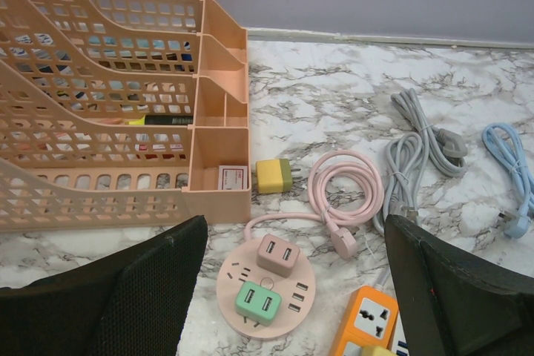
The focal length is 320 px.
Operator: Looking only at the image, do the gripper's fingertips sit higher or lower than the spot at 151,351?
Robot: Higher
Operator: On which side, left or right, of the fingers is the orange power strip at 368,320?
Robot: Right
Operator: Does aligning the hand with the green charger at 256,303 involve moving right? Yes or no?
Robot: No
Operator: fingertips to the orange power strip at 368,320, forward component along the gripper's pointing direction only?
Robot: 2.5 centimeters
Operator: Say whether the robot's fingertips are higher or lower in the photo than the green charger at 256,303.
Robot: Higher
